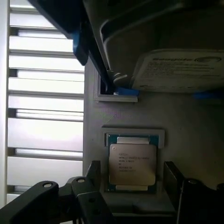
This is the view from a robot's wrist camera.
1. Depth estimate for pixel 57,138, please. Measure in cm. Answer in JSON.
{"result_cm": 18.5}
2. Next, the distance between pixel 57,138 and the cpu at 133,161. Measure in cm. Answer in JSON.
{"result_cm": 7.8}
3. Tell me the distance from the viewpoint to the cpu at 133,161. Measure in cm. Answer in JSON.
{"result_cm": 16.3}
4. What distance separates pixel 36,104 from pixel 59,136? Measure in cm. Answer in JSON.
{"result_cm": 4.0}
